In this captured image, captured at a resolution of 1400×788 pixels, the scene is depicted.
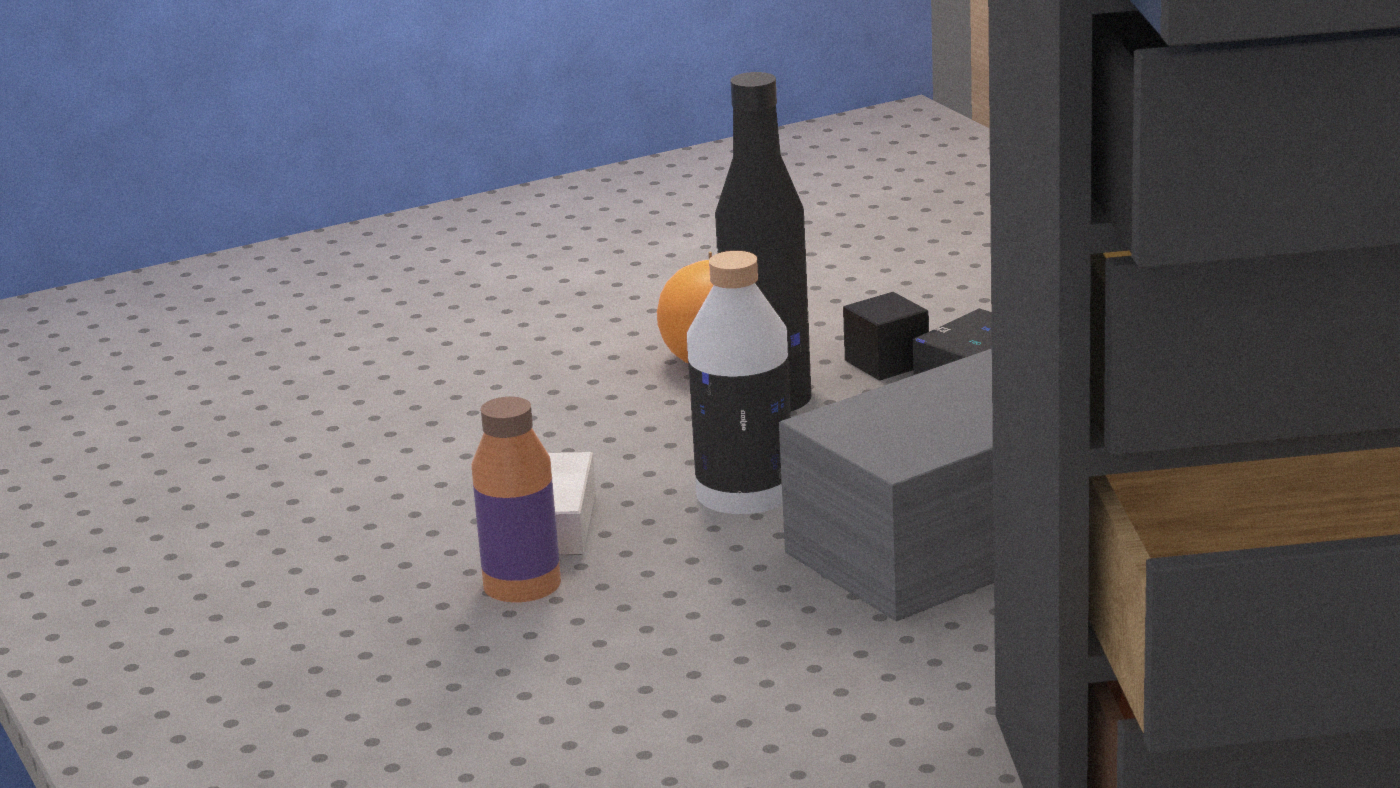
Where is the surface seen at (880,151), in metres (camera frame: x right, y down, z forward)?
(0.154, -0.208, 2.338)

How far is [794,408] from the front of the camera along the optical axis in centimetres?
187.4

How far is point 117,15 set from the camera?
2101 millimetres

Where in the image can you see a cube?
[883, 334]

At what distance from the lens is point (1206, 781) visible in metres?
1.29

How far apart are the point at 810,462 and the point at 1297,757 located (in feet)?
1.39

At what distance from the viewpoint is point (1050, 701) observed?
4.390 feet

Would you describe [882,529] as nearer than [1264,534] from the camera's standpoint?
No

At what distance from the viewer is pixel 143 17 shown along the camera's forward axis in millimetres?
2111

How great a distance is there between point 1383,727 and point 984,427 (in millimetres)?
436

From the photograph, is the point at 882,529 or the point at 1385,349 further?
the point at 882,529

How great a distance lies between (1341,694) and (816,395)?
71.4cm

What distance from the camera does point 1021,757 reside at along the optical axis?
4.701 feet

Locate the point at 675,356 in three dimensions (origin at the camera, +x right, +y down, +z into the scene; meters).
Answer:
(-0.018, -0.027, 1.968)

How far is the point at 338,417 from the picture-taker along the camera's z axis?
1.90 m

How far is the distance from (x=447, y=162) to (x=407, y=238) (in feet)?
0.32

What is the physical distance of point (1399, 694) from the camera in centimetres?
122.7
